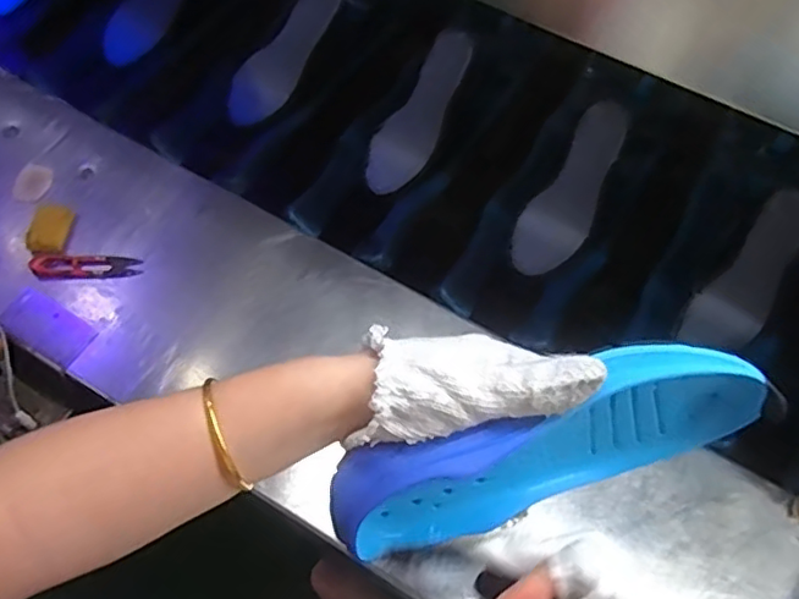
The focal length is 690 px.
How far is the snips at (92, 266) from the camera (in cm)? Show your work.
Edge pixels: (28, 263), (142, 263)
True span ≈ 11.1 cm
Span in pixels = 142 - 28 = 114 px
Depth = focal length * true span / span in pixels = 690 * 11.1 / 114 = 67.2 cm
